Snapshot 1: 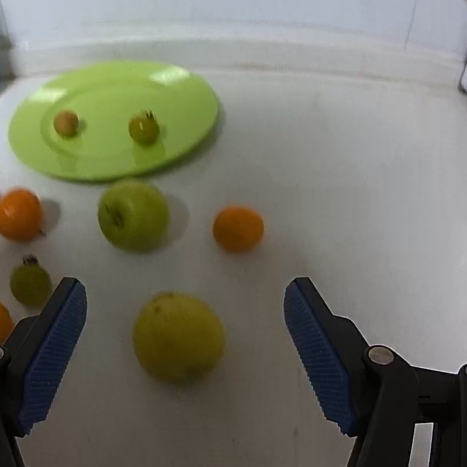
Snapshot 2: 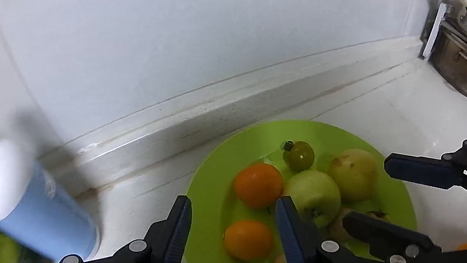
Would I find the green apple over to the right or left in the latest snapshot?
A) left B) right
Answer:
B) right
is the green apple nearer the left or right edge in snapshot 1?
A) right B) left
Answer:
B) left
